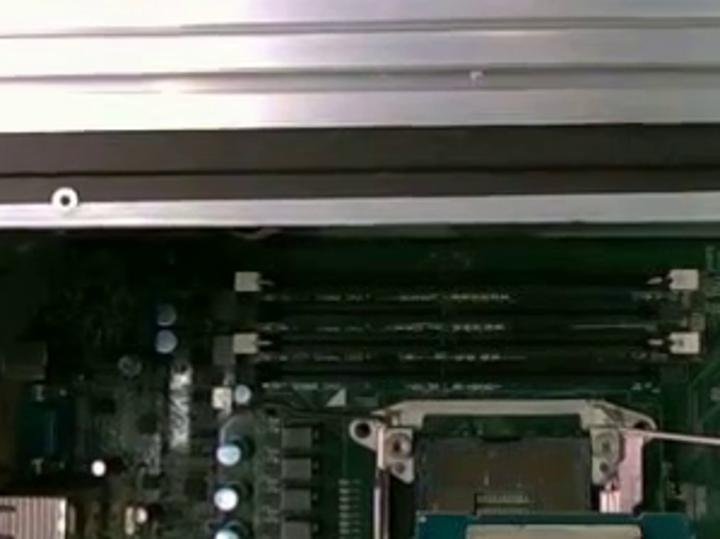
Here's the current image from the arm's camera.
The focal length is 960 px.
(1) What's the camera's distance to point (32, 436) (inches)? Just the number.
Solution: 13.3
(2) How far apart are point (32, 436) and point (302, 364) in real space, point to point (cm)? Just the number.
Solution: 9.4
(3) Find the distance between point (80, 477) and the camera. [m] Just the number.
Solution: 0.338
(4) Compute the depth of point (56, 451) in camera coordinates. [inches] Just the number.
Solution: 13.4
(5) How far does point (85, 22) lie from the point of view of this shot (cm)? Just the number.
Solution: 38.1
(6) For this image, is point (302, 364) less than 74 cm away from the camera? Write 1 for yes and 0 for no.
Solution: 1
